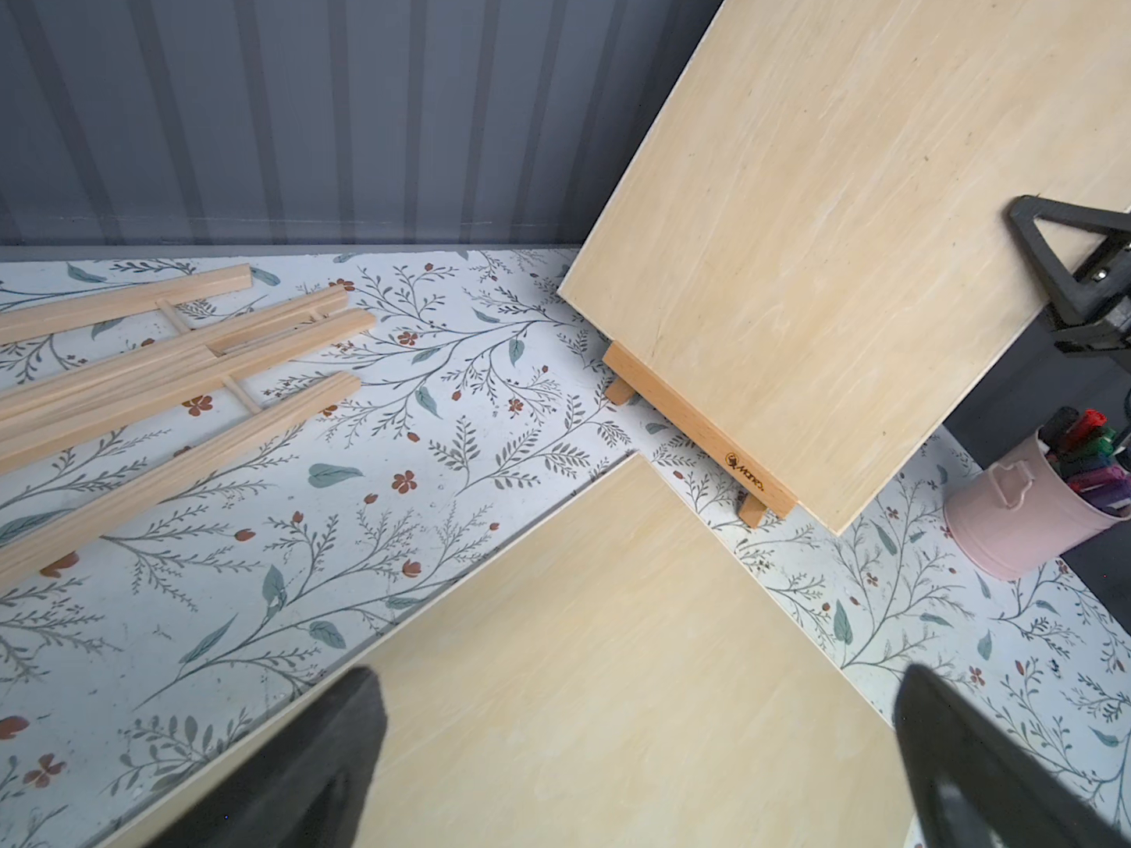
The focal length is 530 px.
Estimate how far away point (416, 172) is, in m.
0.496
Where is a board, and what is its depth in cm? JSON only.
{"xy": [622, 714], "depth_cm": 31.9}
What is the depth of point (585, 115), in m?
0.527
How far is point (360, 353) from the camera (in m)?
0.419
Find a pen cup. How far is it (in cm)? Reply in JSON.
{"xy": [1018, 516], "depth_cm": 46.8}
